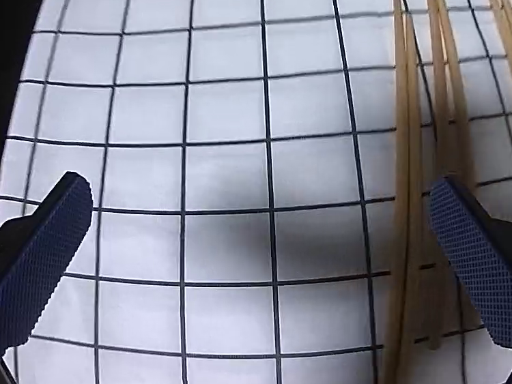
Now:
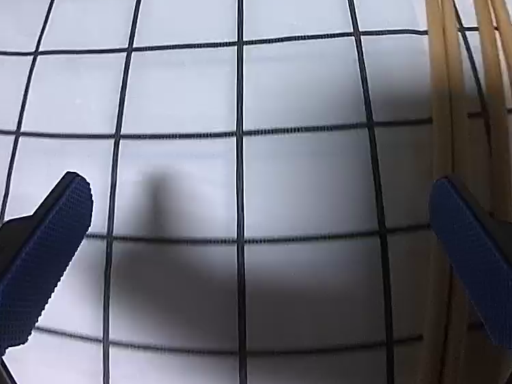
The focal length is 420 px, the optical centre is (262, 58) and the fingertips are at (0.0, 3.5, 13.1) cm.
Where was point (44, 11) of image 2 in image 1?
[115, 52]
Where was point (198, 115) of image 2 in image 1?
[240, 129]
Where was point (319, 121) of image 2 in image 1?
[318, 131]
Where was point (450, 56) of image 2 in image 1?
[411, 85]
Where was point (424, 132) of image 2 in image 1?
[390, 137]
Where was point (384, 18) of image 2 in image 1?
[365, 58]
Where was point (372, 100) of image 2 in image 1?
[356, 117]
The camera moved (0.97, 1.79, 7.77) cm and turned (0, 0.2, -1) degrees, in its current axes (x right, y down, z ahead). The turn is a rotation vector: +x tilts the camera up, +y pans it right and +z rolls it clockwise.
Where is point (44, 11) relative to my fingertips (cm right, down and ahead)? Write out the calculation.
Match in image 1: (115, 52)
Lens distortion: too large to triangulate
Depth ≈ 18.6 cm
Right of the camera ≈ -10.7 cm
Down from the camera ≈ -2.3 cm
Offset = (right, down, depth) - fingertips = (-10.7, -2.3, 18.6) - (0.0, 3.5, 13.1) = (-10.7, -5.8, 5.5) cm
Between the fingers? no
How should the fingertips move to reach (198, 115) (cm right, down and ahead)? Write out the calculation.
Match in image 1: (240, 129)
Lens distortion: small
Without the rotation = (240, 129) rotated by (0, -0.2, 1) degrees = (237, 129)
Disparity in x = 237 - 198 = 39 px
Pixels from centre = 237 - 262 = -25 px
Depth = (focal length · move right - pixels from centre · move ahead) / disparity = (420 · 0.97 - (-25) · 7.77) / 39 = (407.4 - (-194.25)) / 39 = 601.65 / 39 = 15.4 cm
Right of the camera = (x - centre x) · depth / focal length = (198 - 262) · 15.4 / 420 = -2.3 cm
Down from the camera = (y - centre y) · depth / focal length = (115 - 58) · 15.4 / 420 = 2.1 cm
Offset = (right, down, depth) - fingertips = (-2.3, 2.1, 15.4) - (0.0, 3.5, 13.1) = (-2.3, -1.4, 2.3) cm
Between the fingers? no
